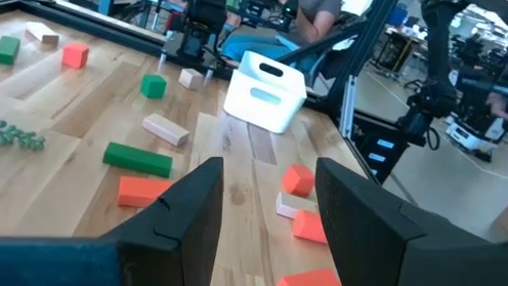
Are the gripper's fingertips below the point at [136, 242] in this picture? No.
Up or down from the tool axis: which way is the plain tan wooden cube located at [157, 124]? The gripper should go down.
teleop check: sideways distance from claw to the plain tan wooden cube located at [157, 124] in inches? From here, 5.2 inches to the left.
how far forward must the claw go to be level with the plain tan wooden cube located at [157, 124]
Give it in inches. 13.0 inches along the approach axis.
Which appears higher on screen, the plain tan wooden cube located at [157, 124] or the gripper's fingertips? The plain tan wooden cube located at [157, 124] is higher in the shot.
